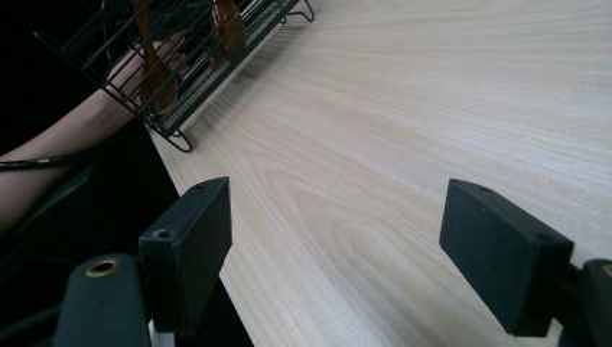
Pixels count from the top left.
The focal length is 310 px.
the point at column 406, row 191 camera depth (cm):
15.0
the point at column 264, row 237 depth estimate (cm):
18.7
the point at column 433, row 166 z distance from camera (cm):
14.8
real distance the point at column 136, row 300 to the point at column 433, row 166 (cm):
13.3
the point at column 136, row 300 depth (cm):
5.3
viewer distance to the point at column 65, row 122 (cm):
40.1
